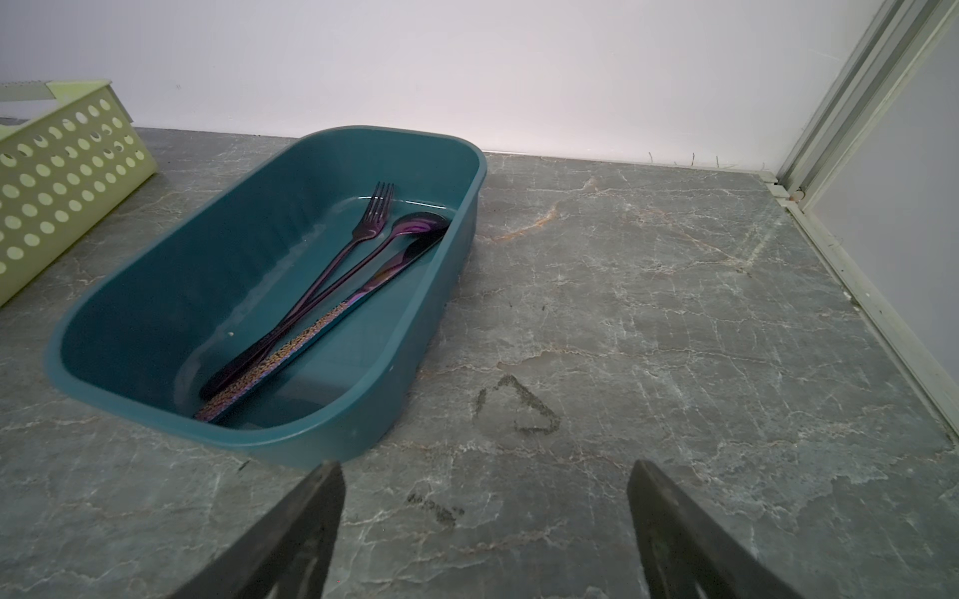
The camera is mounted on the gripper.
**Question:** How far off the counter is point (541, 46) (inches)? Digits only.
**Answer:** 3.6

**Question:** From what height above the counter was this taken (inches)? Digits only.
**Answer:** 7.3

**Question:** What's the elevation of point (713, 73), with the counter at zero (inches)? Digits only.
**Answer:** 3.0

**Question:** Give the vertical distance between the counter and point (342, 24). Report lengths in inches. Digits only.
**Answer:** 4.2

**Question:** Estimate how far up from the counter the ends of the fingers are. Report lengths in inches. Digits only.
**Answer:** 3.2

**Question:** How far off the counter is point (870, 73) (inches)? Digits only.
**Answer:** 3.4

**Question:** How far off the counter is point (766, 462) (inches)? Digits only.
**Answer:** 0.0

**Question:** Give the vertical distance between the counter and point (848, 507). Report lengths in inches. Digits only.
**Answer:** 0.0

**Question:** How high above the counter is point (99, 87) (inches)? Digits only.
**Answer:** 3.3

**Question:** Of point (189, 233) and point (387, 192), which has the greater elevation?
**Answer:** point (189, 233)

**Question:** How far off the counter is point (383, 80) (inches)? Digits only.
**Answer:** 2.1

